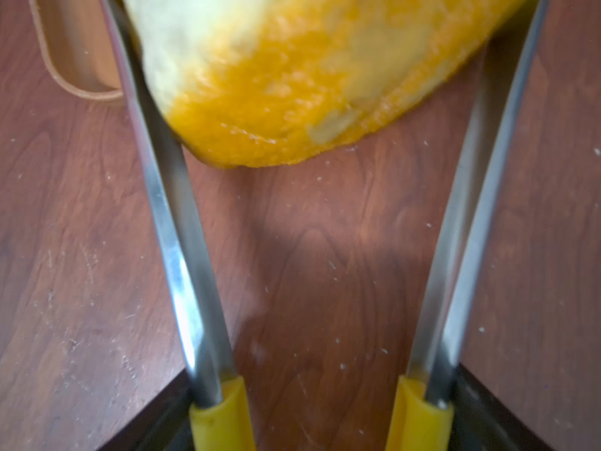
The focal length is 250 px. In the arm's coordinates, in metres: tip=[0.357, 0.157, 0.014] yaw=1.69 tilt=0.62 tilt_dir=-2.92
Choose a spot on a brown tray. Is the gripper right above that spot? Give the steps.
Brown tray: at (78, 58)
Going straight down, the gripper lands at: (327, 362)
Offset right in the picture ≈ -0.125 m
Offset up in the picture ≈ 0.128 m
Picture right, in the arm's axes = (cos(yaw), sin(yaw)) = (cos(1.69), sin(1.69)) = (-0.119, 0.993)
Picture up, in the arm's axes = (-sin(yaw), cos(yaw)) = (-0.993, -0.119)
Move = offset right * picture right + offset up * picture up = -0.125 * (-0.119, 0.993) + 0.128 * (-0.993, -0.119) = (-0.112, -0.139) m
Target = tip + move = (0.357, 0.157) + (-0.112, -0.139) = (0.245, 0.018) m
Distance to move = sqrt((-0.112)^2 + (-0.139)^2) = 0.179 m
Lined up (within 0.02 m)? 0.179 >= 0.02, so no
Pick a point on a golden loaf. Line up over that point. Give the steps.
Golden loaf: at (308, 78)
Going straight down, the gripper lands at: (327, 362)
Offset right in the picture ≈ -0.002 m
Offset up in the picture ≈ 0.075 m
Picture right, in the arm's axes = (cos(yaw), sin(yaw)) = (cos(1.69), sin(1.69)) = (-0.119, 0.993)
Picture up, in the arm's axes = (-sin(yaw), cos(yaw)) = (-0.993, -0.119)
Move = offset right * picture right + offset up * picture up = -0.002 * (-0.119, 0.993) + 0.075 * (-0.993, -0.119) = (-0.074, -0.011) m
Target = tip + move = (0.357, 0.157) + (-0.074, -0.011) = (0.283, 0.146) m
Distance to move = sqrt((-0.074)^2 + (-0.011)^2) = 0.075 m
Already lined up (within 0.02 m)? 0.075 >= 0.02, so no
